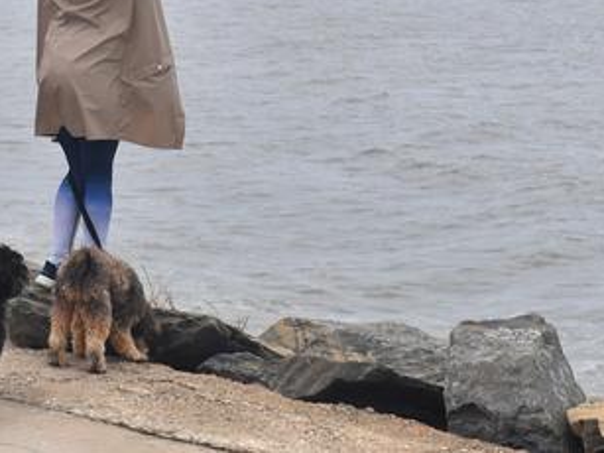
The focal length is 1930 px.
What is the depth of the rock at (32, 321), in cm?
823.4
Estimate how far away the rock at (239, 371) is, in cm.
835.2
